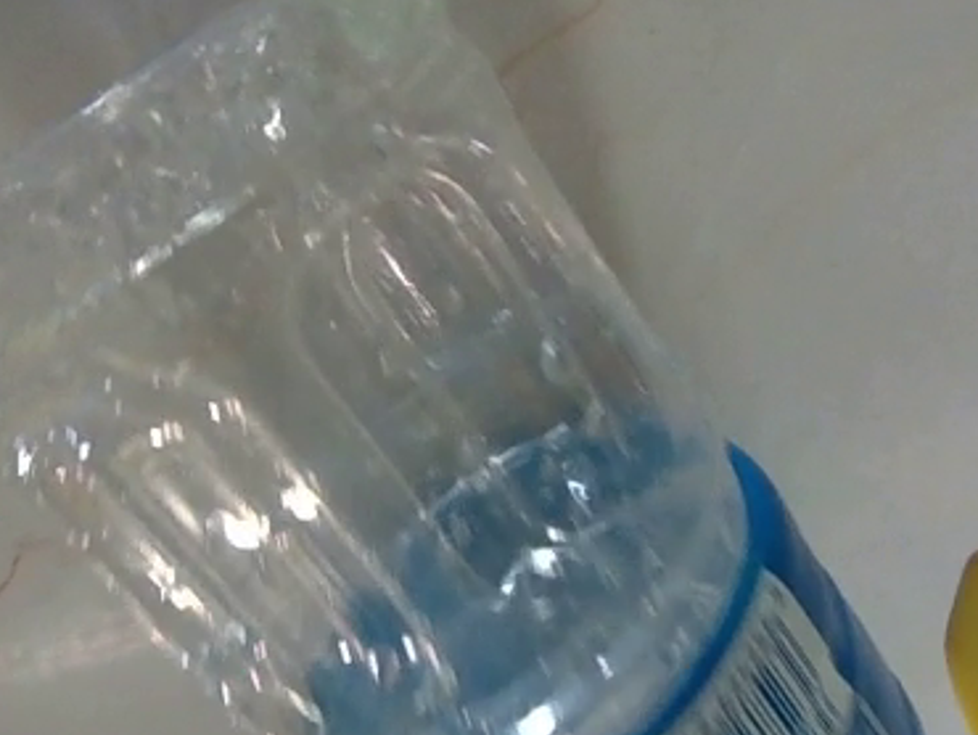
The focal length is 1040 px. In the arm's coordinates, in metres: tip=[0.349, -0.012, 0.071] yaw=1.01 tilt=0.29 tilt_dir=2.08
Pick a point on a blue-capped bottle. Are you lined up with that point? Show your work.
Blue-capped bottle: at (286, 323)
Where the gripper would land: (442, 584)
Offset right in the image: about -0.014 m
Offset up in the image: about 0.010 m
Image right, in the arm's axes = (cos(yaw), sin(yaw)) = (cos(1.01), sin(1.01)) = (0.532, 0.847)
Image up, in the arm's axes = (-sin(yaw), cos(yaw)) = (-0.847, 0.532)
Move = offset right * image right + offset up * image up = -0.014 * (0.532, 0.847) + 0.010 * (-0.847, 0.532) = (-0.016, -0.007) m
Target = tip + move = (0.349, -0.012) + (-0.016, -0.007) = (0.333, -0.019) m
Length of the move = sqrt((-0.016)^2 + (-0.007)^2) = 0.017 m
Lined up (within 0.02 m)? 0.017 < 0.02, so yes
